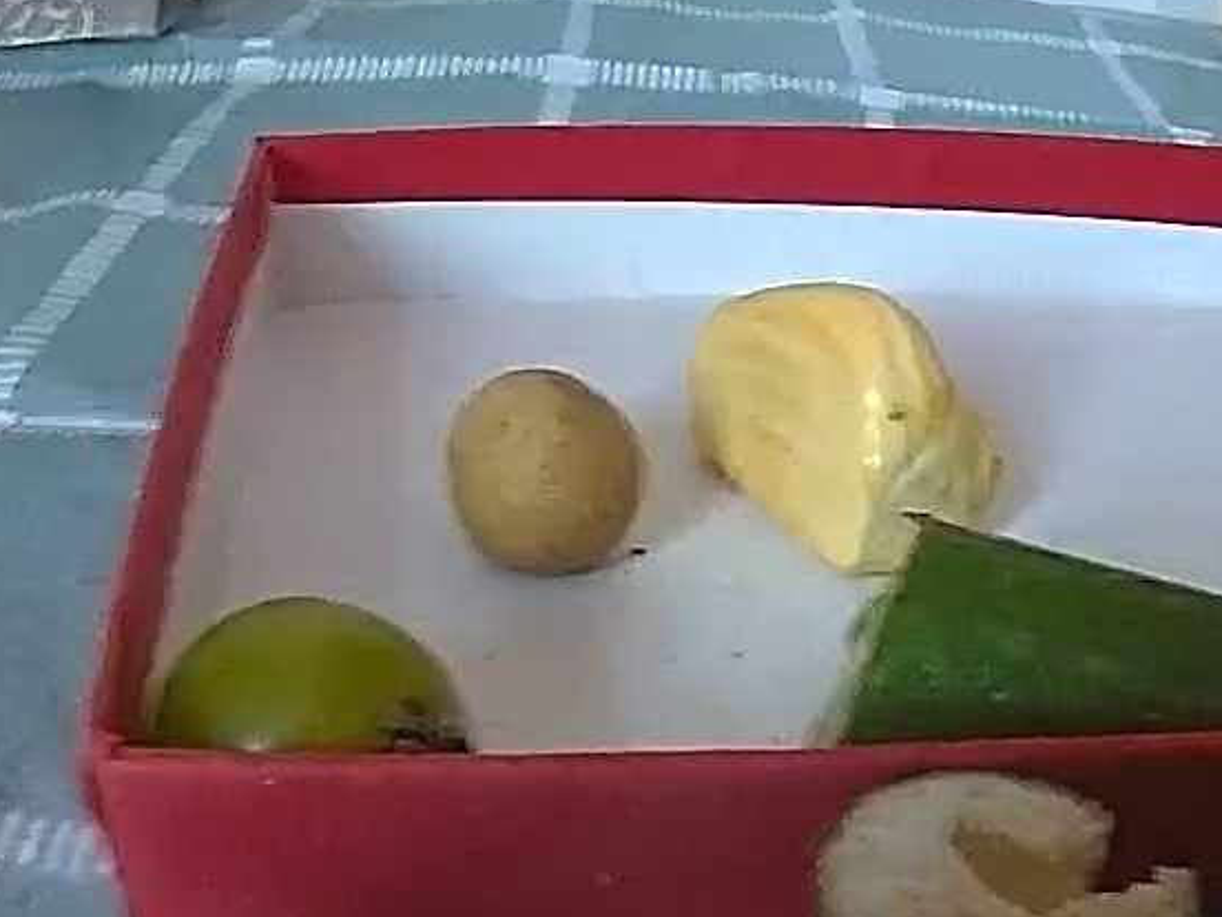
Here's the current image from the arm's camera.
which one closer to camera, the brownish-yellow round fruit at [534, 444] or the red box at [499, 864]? the red box
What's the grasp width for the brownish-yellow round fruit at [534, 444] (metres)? ~0.028 m
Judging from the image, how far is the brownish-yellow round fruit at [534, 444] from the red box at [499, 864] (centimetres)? ~8.0 cm
